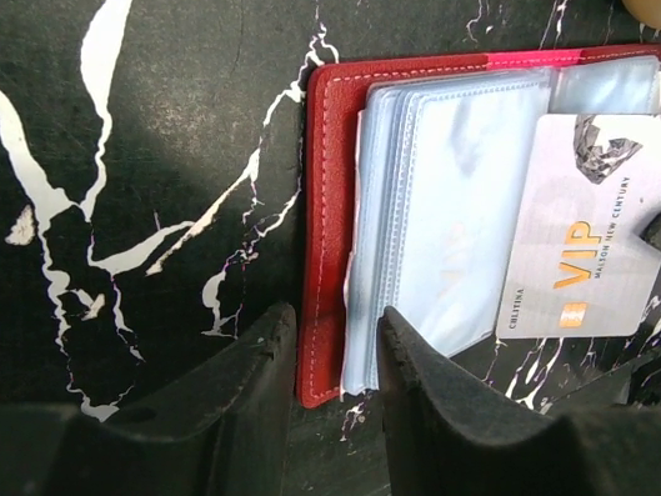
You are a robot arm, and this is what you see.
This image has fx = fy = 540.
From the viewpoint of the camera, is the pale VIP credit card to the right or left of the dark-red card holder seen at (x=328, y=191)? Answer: Right
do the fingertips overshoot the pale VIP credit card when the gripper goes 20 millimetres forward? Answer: No
